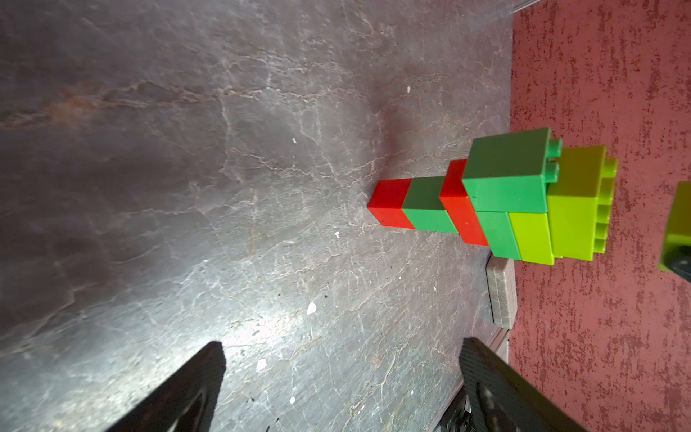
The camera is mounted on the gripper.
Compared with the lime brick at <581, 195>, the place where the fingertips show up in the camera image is lower.
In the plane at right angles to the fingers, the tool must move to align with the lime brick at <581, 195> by 120 millimeters to the right and 41 millimeters up.
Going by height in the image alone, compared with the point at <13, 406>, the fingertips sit higher.
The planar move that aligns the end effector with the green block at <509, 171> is 90 millimeters to the right and 48 millimeters up.
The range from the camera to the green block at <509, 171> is 131 millimeters.
